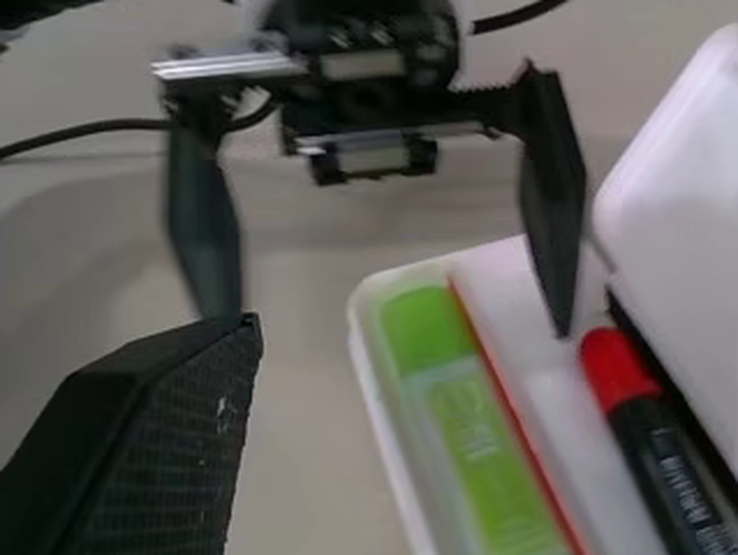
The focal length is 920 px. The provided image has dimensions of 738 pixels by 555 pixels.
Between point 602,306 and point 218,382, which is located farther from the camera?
point 602,306

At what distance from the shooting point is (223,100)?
0.24 meters

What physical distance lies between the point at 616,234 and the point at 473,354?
6.7 centimetres

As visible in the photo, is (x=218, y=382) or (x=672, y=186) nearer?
(x=218, y=382)

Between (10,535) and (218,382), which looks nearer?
(10,535)

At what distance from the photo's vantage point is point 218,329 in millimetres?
97

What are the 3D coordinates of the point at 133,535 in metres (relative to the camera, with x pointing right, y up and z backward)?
(-0.017, -0.019, -0.071)

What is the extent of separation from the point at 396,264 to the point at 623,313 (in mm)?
90

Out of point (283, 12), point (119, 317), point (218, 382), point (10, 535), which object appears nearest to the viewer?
point (10, 535)

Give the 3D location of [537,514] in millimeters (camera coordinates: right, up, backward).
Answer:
(47, -65, -249)

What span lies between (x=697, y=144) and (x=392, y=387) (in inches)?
4.97

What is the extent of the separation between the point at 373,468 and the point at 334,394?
3.3cm

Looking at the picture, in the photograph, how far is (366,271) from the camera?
343 millimetres

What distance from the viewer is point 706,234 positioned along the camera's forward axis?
0.905 feet

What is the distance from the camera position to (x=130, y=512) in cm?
7.1

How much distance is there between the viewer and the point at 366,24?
0.739ft

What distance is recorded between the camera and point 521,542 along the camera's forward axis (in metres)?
0.24

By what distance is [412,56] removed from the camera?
0.757 feet

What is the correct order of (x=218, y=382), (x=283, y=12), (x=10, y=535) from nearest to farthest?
(x=10, y=535) < (x=218, y=382) < (x=283, y=12)

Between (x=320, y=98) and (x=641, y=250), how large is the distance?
4.80 inches

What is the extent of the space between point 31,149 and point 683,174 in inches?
11.50

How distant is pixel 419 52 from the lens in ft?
0.75

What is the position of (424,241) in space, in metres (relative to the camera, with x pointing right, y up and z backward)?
(0.022, 0.014, -0.352)
